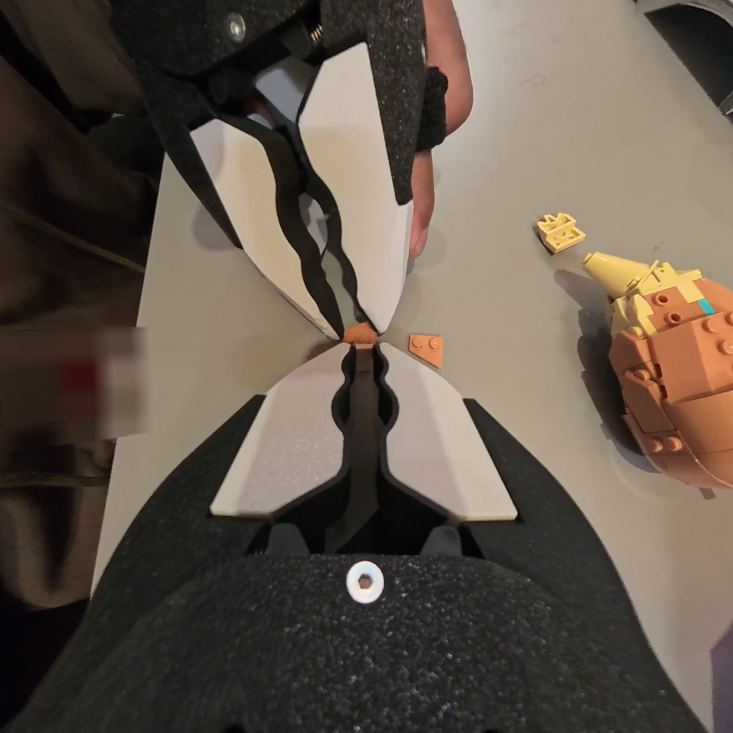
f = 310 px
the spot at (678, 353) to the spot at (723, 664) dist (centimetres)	11.9
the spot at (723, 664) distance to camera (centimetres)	11.5
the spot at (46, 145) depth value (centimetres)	17.6
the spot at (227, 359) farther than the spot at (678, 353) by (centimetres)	5.5
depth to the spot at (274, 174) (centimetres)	10.7
